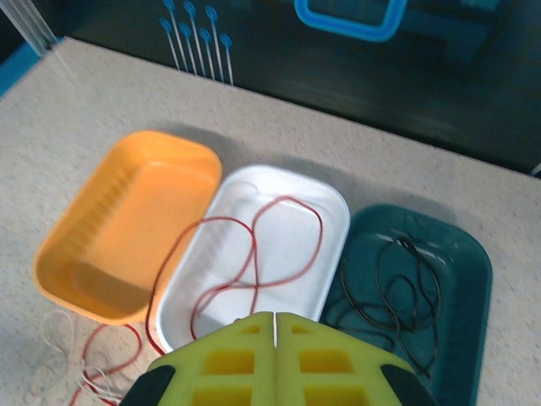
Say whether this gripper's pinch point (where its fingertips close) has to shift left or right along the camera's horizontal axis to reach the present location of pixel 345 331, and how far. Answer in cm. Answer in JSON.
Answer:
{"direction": "right", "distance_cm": 8.6}

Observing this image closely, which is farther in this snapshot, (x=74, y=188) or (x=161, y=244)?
(x=74, y=188)

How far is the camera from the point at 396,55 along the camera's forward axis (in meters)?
0.424

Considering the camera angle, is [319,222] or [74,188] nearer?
[319,222]

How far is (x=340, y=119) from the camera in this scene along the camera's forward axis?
0.542 m

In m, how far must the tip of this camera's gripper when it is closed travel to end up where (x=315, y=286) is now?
0.323

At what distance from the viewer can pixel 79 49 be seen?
0.638 metres

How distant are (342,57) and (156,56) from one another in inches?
13.71

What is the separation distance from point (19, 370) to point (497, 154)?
69.4cm

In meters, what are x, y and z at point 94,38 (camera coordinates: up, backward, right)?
(0.323, -0.630, -0.341)

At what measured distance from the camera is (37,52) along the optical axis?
678mm

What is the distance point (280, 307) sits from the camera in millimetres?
404

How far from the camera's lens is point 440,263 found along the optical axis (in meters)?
0.420

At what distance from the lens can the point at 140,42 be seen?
1.932ft

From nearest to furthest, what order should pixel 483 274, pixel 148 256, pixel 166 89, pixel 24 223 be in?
pixel 483 274 → pixel 148 256 → pixel 24 223 → pixel 166 89

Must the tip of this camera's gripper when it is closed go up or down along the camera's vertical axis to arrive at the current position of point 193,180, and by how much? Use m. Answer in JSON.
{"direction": "up", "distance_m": 0.073}

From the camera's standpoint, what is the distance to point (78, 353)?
0.390 meters

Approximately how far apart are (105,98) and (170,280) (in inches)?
15.36

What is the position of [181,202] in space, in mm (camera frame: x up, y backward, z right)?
(5, -475, -130)

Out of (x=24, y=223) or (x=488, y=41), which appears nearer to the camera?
(x=488, y=41)

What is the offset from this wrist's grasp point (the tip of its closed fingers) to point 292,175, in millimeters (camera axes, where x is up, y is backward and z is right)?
(73, -325, 24)

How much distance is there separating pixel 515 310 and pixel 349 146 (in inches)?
12.03

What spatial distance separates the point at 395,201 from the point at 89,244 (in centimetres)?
42.7

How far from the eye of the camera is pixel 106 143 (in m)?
0.532

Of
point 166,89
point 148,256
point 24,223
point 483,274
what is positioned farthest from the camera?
point 166,89

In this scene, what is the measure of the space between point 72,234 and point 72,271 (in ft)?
0.161

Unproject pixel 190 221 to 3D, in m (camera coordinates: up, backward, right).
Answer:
(-0.021, -0.461, -0.113)
